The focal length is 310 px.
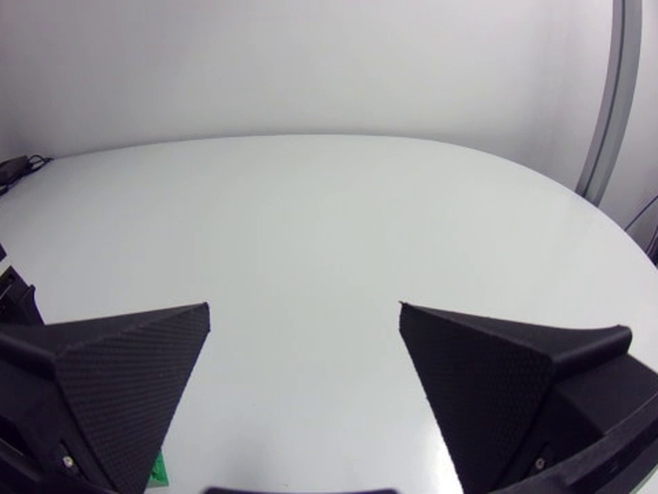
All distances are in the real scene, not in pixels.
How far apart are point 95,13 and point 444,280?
3.130ft

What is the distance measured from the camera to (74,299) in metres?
0.302

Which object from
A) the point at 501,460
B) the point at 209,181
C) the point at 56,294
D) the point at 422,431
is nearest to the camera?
the point at 501,460

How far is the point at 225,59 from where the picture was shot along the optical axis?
578 millimetres

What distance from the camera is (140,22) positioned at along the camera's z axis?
491mm

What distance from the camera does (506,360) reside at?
0.185 feet

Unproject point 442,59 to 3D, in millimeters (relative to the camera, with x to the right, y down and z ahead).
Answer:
(256, -405, 564)

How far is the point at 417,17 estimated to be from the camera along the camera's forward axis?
50.5cm

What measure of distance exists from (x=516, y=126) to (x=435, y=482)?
2.556 ft

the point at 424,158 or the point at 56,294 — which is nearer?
the point at 56,294

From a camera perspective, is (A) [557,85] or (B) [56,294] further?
(A) [557,85]

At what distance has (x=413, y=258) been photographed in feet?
1.211

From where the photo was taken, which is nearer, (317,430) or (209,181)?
(317,430)

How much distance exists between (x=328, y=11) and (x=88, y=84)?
668mm

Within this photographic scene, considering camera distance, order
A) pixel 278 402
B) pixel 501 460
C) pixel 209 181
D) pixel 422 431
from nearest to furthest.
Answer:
pixel 501 460
pixel 422 431
pixel 278 402
pixel 209 181

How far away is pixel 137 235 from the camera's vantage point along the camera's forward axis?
40.6 cm

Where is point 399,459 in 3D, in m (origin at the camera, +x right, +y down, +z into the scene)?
(0.057, 0.164, 0.196)

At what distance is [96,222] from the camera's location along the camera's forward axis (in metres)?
0.433

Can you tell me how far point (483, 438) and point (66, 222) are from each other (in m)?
0.657

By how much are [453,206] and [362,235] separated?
0.538 feet

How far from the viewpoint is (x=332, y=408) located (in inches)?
9.17

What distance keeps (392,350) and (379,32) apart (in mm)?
602

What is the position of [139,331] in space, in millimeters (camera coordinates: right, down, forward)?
(-47, 22, 65)
